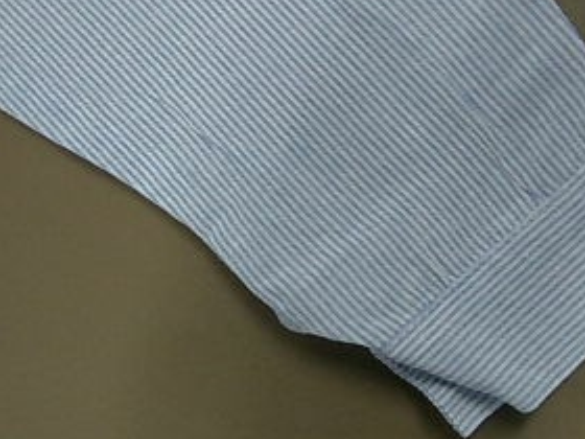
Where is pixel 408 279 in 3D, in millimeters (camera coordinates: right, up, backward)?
(36, -19, -303)

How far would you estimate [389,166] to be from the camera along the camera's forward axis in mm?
316

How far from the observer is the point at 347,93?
32.0 cm

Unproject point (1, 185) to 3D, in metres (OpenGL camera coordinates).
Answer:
(-0.102, 0.012, -0.338)

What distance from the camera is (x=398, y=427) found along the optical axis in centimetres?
31.2

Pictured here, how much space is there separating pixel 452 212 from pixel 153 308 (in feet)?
0.344

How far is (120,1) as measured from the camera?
1.089 ft

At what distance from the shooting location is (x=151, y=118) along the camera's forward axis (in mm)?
327

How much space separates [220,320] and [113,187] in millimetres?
59

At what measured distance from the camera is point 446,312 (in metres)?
0.296

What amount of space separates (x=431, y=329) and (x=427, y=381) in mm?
17

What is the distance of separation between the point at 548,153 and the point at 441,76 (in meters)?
0.042

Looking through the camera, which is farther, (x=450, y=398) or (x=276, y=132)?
(x=276, y=132)

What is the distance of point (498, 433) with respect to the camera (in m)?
0.306

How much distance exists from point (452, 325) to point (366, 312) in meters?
0.027

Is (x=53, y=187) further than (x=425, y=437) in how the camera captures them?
Yes

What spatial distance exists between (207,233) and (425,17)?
0.326ft

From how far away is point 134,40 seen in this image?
330 millimetres

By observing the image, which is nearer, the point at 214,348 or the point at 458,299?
the point at 458,299

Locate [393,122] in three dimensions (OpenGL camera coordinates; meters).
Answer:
(0.033, 0.032, -0.318)

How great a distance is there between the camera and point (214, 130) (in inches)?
12.74
